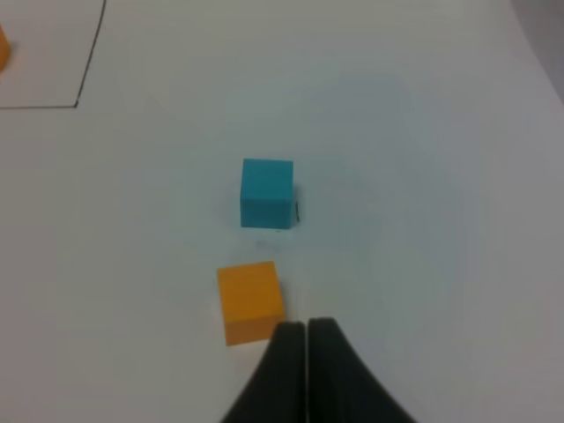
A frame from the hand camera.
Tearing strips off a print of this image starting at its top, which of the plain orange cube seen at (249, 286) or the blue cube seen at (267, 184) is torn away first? the blue cube
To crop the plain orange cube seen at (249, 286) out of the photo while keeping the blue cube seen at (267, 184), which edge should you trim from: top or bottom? bottom
